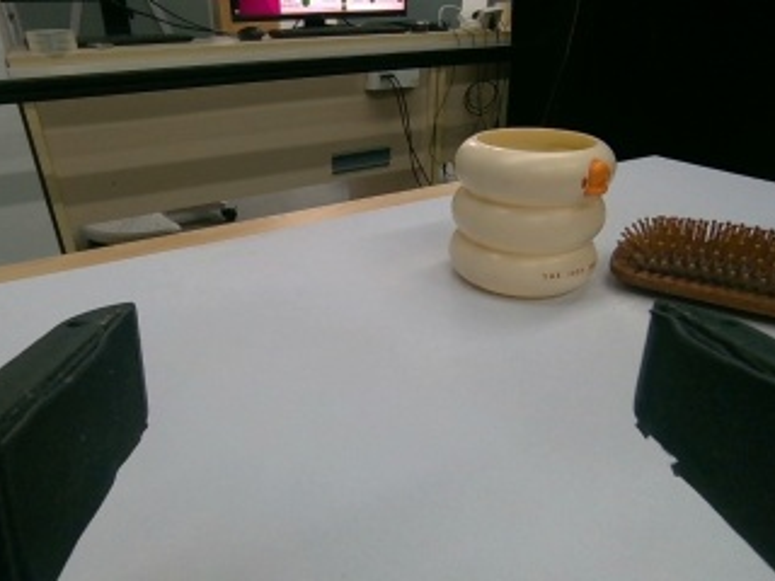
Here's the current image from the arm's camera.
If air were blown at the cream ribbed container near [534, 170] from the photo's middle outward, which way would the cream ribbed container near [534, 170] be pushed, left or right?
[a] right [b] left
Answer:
a
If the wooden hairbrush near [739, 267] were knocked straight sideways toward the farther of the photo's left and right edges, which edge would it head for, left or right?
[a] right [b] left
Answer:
b
